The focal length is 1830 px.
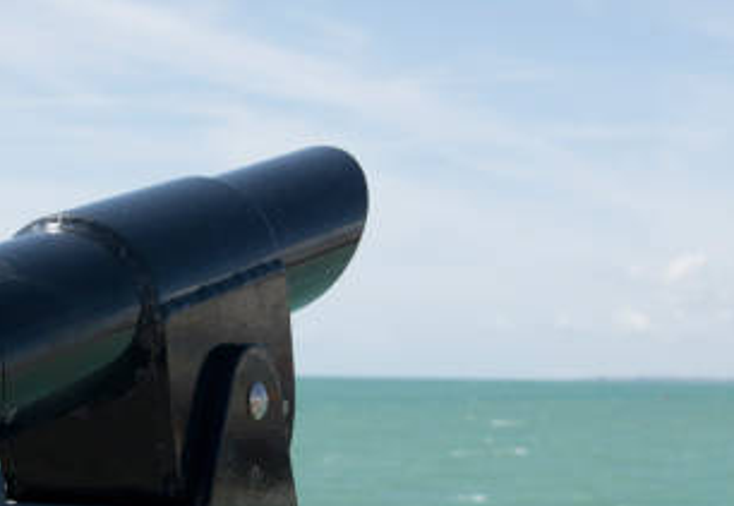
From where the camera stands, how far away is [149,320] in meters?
1.24

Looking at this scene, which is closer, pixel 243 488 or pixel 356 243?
pixel 243 488

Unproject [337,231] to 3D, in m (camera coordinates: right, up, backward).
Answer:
(-0.03, 0.02, -1.56)

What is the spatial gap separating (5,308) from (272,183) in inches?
16.5

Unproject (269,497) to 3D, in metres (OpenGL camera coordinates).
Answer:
(-0.07, -0.18, -1.32)

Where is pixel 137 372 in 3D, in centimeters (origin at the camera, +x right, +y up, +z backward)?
(-16, -8, -124)

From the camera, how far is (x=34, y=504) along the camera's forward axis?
1267 mm

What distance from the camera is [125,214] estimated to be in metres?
1.29

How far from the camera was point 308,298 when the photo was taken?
1.58 meters

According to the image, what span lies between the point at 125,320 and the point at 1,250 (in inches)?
3.8

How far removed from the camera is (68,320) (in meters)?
1.16

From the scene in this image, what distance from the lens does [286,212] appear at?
4.85ft

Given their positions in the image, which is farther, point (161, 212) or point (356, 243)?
point (356, 243)

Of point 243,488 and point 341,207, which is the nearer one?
point 243,488

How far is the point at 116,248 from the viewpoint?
4.13 feet

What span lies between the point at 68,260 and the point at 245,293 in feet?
0.65

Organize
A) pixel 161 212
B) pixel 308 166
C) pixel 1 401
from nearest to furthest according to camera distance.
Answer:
pixel 1 401
pixel 161 212
pixel 308 166

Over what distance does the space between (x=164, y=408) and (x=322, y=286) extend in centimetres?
37

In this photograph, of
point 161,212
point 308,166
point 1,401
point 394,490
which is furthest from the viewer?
point 394,490

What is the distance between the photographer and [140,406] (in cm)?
124

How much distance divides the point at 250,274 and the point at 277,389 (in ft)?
0.30

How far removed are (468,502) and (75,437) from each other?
3873 centimetres

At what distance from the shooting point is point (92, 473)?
49.4 inches
